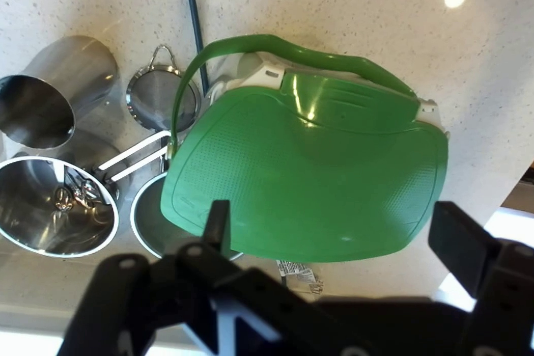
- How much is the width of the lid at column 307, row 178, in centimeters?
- It's about 24.5 centimeters across.
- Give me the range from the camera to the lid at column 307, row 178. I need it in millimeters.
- The lid at column 307, row 178 sits about 329 millimeters away.
